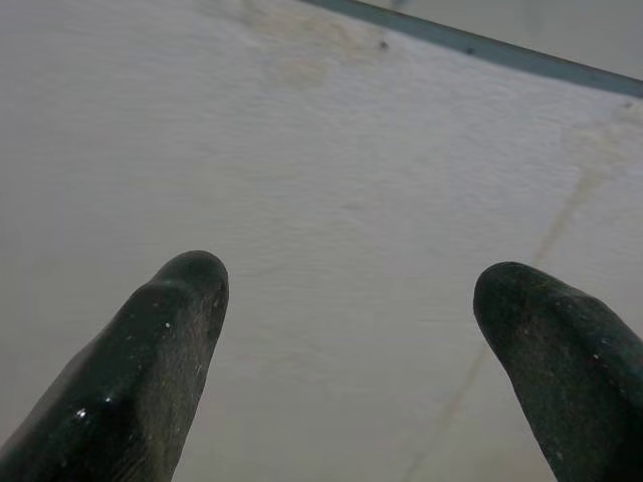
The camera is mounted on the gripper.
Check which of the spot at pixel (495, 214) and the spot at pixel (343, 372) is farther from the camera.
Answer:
spot at pixel (343, 372)
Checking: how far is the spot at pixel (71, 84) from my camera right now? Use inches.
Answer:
9.8
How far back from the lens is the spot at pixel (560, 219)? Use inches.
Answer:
12.4
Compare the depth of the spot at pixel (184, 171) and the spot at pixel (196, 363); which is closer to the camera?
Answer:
spot at pixel (196, 363)
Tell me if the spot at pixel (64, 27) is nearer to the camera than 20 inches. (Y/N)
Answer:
Y
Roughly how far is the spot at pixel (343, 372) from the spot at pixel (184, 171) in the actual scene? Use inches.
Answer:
9.6
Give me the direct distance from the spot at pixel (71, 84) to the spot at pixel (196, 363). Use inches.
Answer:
9.6
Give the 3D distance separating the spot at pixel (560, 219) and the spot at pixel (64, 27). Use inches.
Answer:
14.0
